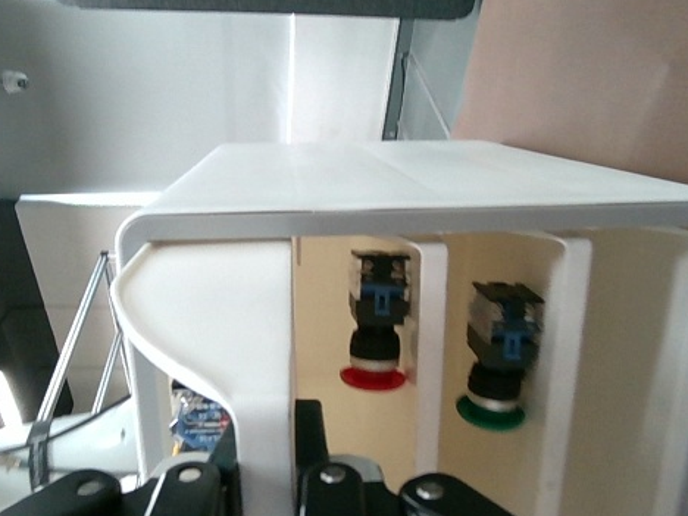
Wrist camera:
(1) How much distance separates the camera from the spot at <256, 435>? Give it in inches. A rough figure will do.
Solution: 5 in.
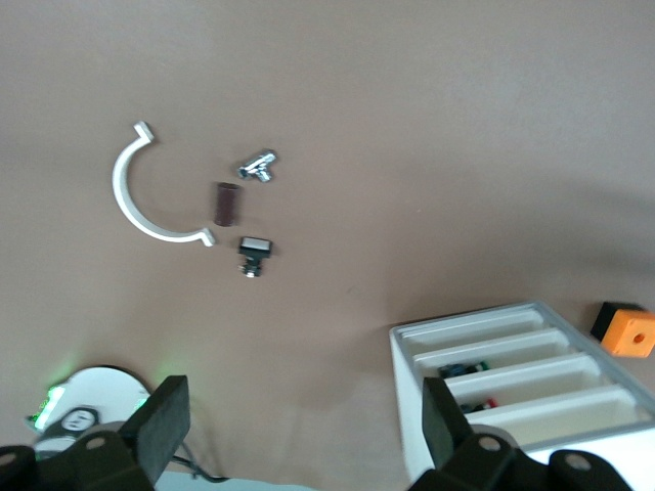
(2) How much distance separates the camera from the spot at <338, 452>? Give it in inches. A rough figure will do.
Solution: 33 in.
